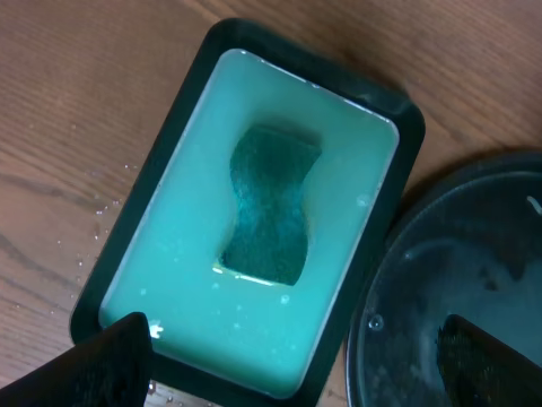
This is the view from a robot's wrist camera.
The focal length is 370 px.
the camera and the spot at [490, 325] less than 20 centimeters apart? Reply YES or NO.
NO.
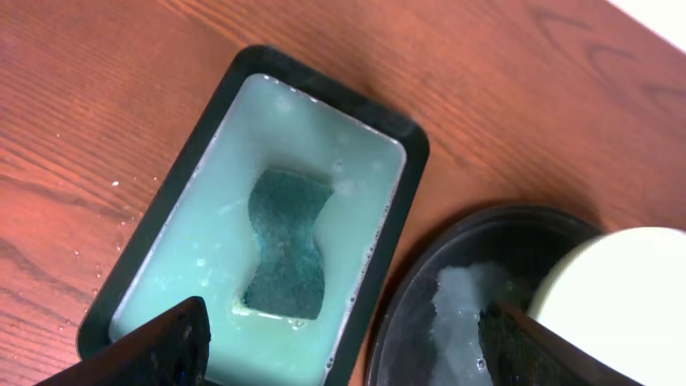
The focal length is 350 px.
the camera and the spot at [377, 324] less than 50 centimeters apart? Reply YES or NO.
YES.
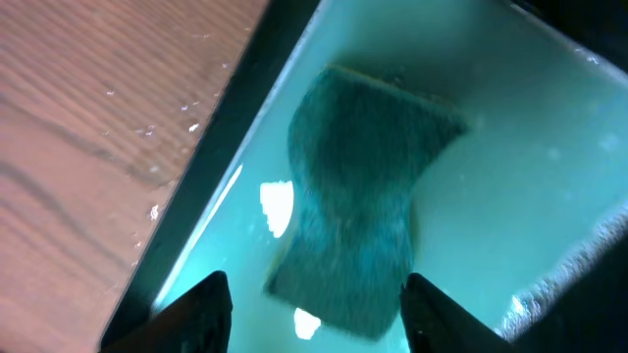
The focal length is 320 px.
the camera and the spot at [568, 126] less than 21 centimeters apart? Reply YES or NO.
YES.
